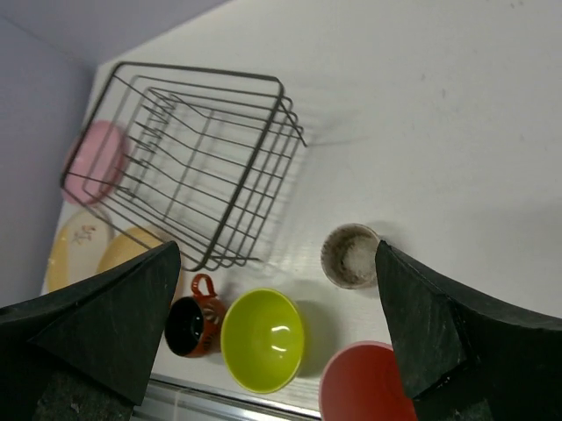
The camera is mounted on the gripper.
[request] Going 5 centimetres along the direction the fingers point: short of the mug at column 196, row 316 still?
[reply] Yes.
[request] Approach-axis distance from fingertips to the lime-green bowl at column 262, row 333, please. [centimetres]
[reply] About 7.3 centimetres along the axis.
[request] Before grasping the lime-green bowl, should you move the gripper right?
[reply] No.
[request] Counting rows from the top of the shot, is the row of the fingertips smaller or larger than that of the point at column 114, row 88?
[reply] The row number is larger for the fingertips.
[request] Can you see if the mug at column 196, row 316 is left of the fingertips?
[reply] Yes.
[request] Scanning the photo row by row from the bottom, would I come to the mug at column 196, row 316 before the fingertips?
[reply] Yes.
